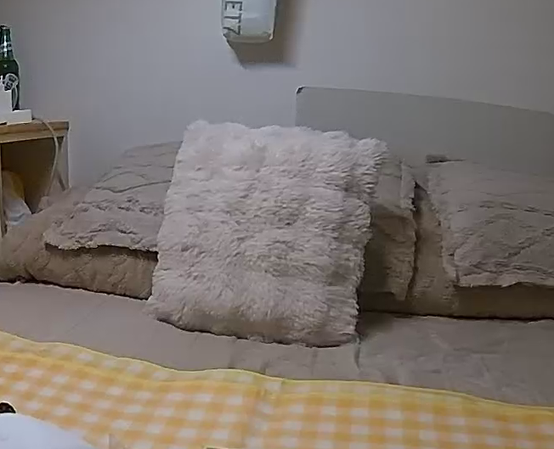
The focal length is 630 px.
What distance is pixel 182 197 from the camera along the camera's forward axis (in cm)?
107.7

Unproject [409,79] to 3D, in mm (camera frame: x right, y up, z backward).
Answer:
(306, 347, -1433)

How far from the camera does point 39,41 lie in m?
1.484

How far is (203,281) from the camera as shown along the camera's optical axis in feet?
3.301

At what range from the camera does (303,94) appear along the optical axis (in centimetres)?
145.8

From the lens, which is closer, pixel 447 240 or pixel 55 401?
pixel 55 401

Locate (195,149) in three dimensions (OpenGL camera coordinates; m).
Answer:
(-0.140, 0.134, -1.106)

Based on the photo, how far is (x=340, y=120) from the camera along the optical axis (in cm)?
146.1

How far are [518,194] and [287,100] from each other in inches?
22.17

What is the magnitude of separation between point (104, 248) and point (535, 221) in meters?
0.810

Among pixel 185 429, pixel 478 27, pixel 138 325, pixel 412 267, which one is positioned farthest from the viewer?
pixel 478 27

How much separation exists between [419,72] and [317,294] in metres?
0.712

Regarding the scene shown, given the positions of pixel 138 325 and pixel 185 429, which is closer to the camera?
pixel 185 429

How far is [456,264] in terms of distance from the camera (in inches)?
43.67

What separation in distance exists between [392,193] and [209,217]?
387mm

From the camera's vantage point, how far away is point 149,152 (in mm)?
1353

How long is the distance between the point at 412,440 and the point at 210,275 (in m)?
0.458

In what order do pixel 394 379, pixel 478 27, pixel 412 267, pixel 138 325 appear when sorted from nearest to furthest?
pixel 394 379, pixel 138 325, pixel 412 267, pixel 478 27

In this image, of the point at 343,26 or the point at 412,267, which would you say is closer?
the point at 412,267

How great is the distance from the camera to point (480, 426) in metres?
0.695

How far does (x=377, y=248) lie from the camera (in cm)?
112.1

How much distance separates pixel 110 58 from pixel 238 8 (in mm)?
352

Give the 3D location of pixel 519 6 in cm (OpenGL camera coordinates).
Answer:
(57.2, 54.6, -138.0)
